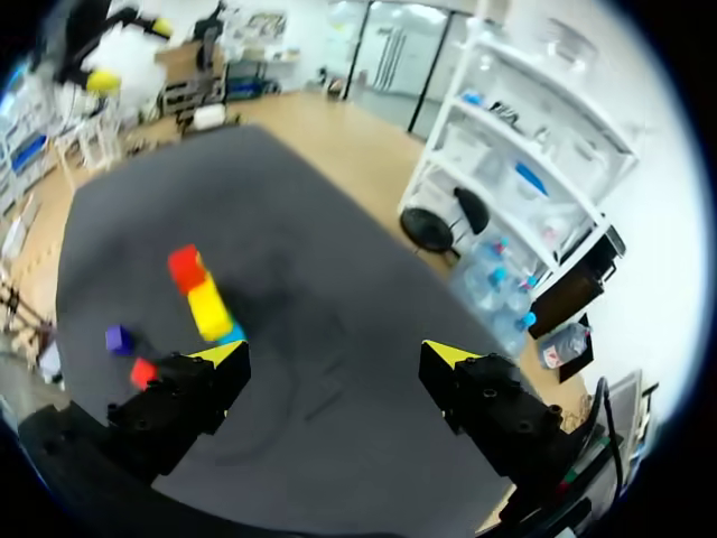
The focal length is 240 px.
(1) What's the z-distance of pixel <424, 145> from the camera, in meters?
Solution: 2.957 m
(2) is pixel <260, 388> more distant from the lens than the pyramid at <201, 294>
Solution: Yes
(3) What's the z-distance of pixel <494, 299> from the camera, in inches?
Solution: 36.4 in
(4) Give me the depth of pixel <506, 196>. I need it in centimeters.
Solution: 103.4 cm
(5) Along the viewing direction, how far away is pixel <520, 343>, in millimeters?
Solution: 818 mm
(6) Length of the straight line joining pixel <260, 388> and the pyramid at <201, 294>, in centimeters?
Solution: 13.2 cm
